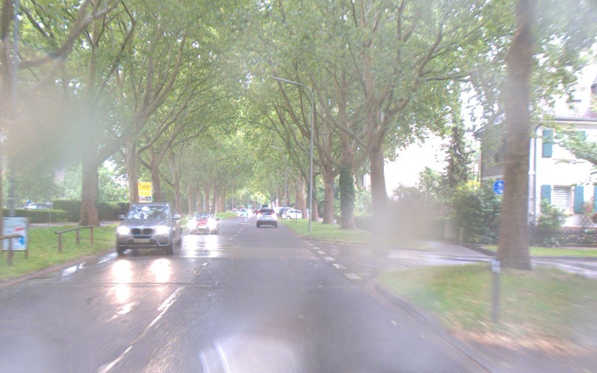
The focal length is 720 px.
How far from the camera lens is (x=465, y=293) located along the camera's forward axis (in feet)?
36.8

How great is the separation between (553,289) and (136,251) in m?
14.7

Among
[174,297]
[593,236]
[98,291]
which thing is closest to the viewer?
[174,297]

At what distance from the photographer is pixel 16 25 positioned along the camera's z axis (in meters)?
19.4

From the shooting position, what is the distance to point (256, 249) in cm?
2590

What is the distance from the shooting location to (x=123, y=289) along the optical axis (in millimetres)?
12992

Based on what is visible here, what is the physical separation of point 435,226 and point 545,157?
751 centimetres

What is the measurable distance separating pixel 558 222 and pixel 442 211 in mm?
8943

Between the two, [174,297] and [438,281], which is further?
[438,281]

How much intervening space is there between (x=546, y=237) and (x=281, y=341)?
107 ft

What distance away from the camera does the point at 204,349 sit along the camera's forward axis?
7.69m

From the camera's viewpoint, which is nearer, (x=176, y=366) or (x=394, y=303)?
(x=176, y=366)

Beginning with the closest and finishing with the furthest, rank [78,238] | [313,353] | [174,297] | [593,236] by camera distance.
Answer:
1. [313,353]
2. [174,297]
3. [78,238]
4. [593,236]

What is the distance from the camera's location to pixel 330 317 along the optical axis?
10.1m

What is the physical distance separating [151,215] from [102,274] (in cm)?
741

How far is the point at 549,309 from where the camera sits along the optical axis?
9.82m

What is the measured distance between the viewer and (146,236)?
2360 cm

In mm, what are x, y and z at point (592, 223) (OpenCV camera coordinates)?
(16633, 2015, 41126)

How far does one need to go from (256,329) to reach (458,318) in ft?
8.68

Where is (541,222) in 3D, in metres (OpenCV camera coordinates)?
(13.44, 1.90, 40.11)

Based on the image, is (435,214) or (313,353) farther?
(435,214)

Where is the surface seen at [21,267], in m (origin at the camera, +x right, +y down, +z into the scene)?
(-6.42, 1.79, 16.58)

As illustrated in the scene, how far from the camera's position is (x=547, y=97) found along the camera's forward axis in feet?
99.9
